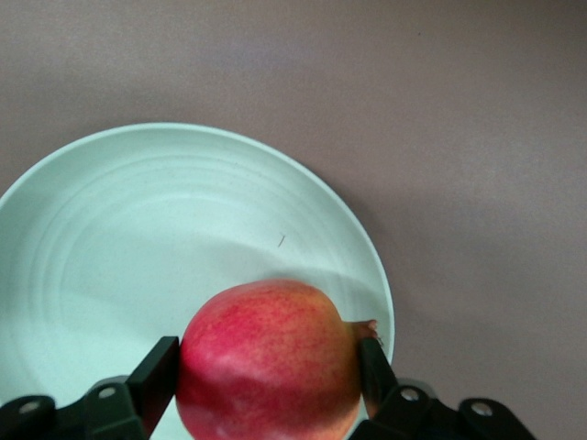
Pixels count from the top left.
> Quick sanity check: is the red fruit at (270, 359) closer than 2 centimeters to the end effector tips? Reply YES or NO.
NO
